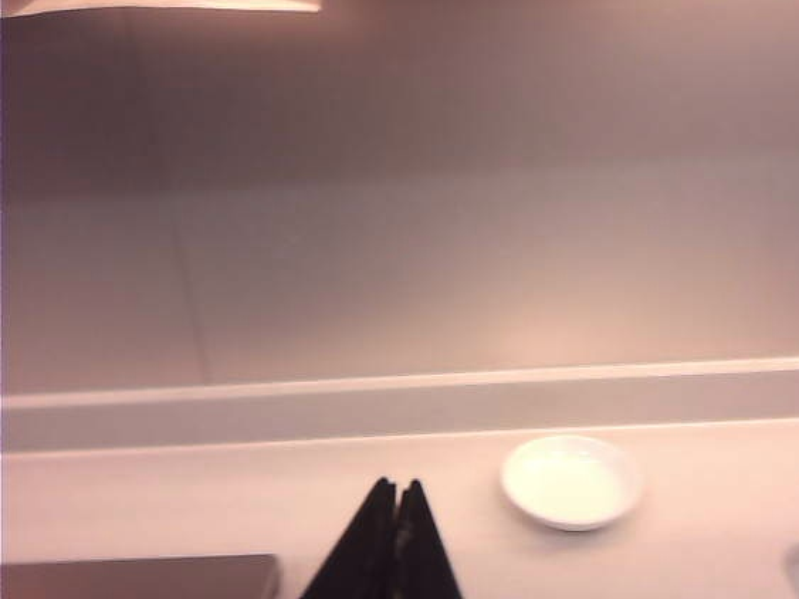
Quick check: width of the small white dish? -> 0.104 m.
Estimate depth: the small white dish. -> 0.496 m.
